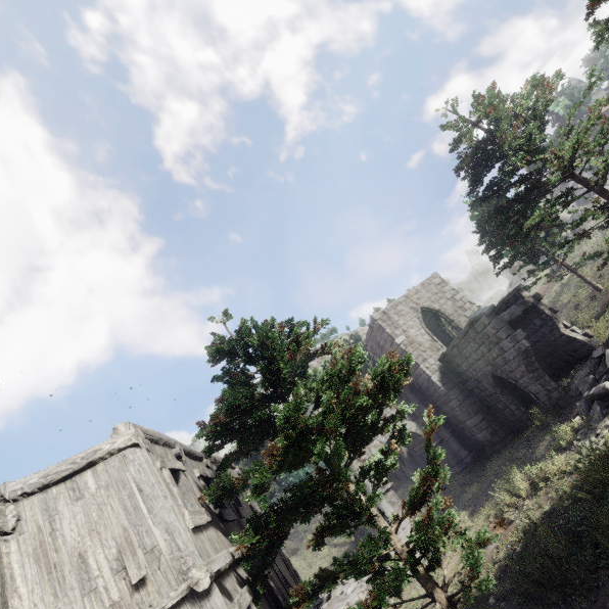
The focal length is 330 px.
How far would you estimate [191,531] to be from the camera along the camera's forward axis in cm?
570

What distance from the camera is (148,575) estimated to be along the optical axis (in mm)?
4948

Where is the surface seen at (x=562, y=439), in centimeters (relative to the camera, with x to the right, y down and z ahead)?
(920, 484, 1182)

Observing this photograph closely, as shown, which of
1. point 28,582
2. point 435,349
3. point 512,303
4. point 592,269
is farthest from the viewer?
point 592,269

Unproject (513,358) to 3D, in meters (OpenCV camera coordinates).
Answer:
(9.15, 2.36, 14.47)

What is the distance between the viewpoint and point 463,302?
21626 mm

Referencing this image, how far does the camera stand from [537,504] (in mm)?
10637

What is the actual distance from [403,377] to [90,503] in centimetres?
625

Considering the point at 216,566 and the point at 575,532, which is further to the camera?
the point at 575,532

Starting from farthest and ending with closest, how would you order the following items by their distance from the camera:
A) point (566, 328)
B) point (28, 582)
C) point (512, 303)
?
point (512, 303)
point (566, 328)
point (28, 582)

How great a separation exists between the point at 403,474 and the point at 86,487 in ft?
94.6

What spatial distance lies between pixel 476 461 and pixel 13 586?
1987cm

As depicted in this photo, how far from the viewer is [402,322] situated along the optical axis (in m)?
21.0

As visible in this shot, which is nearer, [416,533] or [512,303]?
[416,533]

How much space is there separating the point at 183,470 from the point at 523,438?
1528 cm

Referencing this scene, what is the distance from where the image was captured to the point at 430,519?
6156 millimetres

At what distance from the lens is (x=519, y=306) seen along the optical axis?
623 inches

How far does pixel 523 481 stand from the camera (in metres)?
12.0

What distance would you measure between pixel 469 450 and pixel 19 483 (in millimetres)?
20742

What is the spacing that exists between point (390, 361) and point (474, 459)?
15987mm

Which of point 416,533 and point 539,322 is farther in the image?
point 539,322

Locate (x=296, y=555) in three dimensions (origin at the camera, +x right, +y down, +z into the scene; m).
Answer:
(-0.71, 22.50, 29.41)

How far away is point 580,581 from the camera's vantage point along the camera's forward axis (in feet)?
23.8
